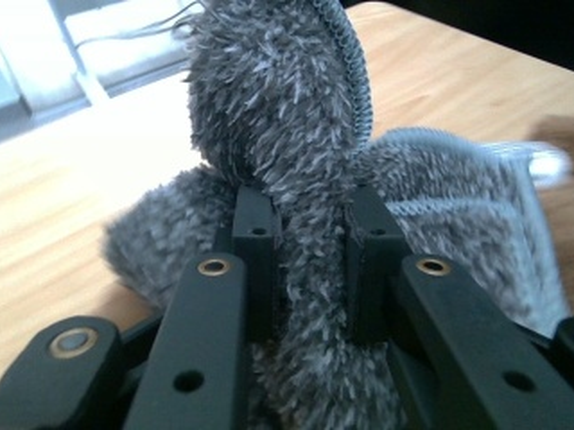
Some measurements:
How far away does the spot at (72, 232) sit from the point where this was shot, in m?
Depth: 0.296 meters.
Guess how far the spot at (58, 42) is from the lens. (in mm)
The depth is 1651 millimeters.
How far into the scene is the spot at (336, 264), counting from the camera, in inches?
Its depth is about 3.7 inches.
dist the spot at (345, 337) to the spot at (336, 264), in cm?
About 1.7 centimeters.
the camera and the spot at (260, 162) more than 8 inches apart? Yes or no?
no
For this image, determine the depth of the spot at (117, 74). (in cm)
Somewhere near 173.9 centimeters.
